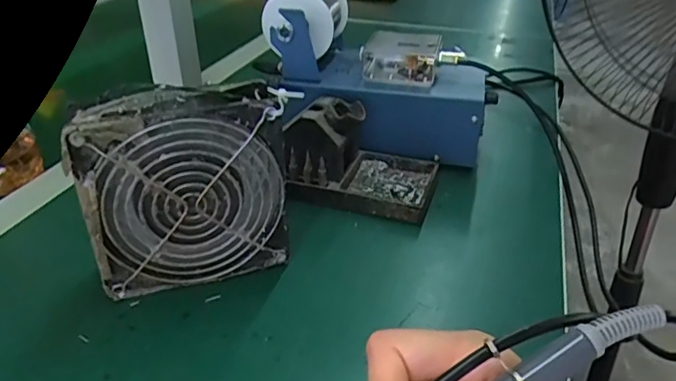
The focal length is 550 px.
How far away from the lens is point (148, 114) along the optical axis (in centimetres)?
30.5

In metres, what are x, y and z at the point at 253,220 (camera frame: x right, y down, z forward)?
(-0.054, 0.020, 0.353)

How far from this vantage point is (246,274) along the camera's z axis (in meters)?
0.37

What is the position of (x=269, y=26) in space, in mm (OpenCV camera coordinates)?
(-60, -144, 481)

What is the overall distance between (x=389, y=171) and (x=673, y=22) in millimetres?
332

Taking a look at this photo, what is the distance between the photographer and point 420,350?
21.0 cm

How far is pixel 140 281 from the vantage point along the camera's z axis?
35.4 cm

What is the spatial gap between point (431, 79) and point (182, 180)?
26.0 centimetres

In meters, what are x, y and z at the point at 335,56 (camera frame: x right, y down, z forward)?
(-0.002, -0.131, 0.538)

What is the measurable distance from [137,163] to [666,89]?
0.55 meters

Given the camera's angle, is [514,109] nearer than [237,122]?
No

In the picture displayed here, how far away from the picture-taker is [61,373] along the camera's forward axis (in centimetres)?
30.1

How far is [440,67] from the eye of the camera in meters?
0.50

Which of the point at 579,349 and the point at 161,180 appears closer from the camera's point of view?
the point at 579,349

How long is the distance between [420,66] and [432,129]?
0.06m

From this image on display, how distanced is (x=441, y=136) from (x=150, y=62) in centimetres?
34.1

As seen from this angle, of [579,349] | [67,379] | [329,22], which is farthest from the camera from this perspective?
[329,22]

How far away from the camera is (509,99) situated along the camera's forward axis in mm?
618

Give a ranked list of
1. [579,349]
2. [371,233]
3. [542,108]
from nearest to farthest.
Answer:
[579,349] → [371,233] → [542,108]

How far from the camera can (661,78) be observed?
0.61 m

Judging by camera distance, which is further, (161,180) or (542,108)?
(542,108)

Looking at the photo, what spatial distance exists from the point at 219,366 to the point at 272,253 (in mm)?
88

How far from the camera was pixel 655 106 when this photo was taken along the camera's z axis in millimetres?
596
